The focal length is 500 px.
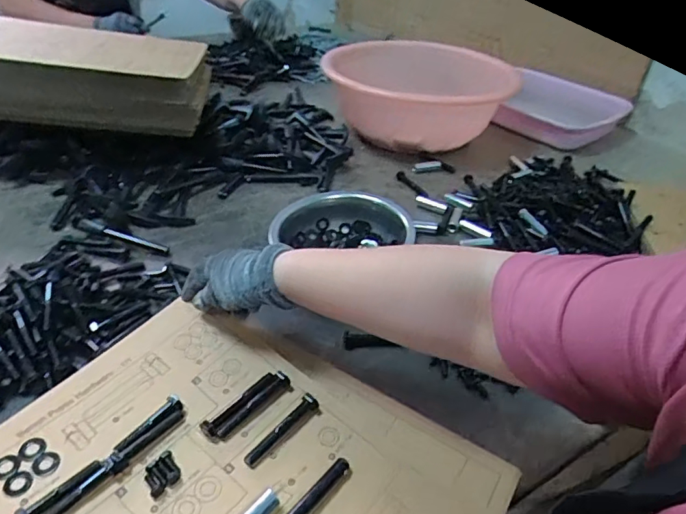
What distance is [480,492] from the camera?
1.290ft

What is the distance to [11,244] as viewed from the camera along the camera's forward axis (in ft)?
2.26

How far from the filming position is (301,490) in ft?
1.28

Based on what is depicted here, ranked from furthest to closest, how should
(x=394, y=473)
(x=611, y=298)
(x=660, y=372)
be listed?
1. (x=394, y=473)
2. (x=611, y=298)
3. (x=660, y=372)

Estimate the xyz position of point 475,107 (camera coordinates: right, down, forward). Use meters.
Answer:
(0.233, -0.263, 0.876)

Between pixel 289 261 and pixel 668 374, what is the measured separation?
0.28 meters

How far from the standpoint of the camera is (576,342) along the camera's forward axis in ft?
0.96

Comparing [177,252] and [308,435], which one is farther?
[177,252]

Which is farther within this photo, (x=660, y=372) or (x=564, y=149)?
(x=564, y=149)

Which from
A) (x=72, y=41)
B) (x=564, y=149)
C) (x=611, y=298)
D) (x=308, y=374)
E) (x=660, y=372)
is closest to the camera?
(x=660, y=372)

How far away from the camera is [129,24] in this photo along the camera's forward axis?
4.617ft

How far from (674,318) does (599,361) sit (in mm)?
49

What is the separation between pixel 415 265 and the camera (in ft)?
1.26

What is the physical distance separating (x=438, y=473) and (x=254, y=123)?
2.470ft

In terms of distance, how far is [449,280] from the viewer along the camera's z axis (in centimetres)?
37.0

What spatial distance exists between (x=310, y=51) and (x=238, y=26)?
231 millimetres

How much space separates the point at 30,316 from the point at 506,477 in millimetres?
474

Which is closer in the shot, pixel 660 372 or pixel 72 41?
pixel 660 372

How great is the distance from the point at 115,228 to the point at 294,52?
32.88 inches

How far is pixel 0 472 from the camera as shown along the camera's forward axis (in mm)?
385

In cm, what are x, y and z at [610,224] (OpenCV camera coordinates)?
(40.9, -5.0, 76.4)

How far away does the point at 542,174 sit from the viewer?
0.93 metres

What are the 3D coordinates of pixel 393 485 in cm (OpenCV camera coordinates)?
(4.0, 18.2, 39.7)
